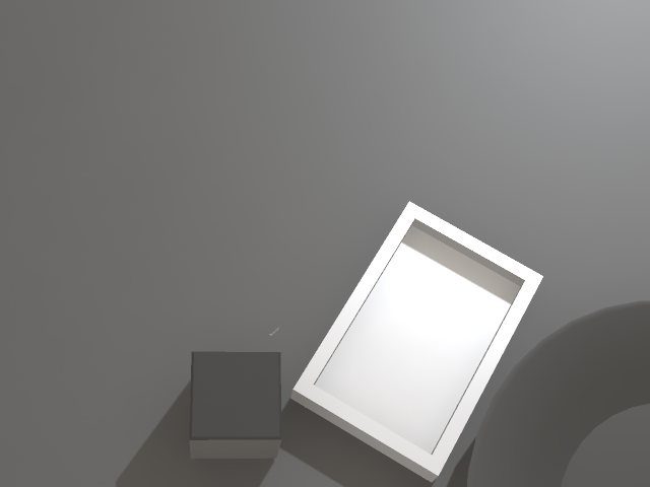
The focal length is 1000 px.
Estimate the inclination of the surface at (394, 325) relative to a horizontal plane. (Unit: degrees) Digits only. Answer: 0
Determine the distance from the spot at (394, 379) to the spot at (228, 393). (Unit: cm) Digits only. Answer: 8.3
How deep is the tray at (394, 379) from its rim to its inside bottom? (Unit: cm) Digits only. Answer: 0.8
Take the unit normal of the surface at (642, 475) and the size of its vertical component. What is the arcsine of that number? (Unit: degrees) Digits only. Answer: 90
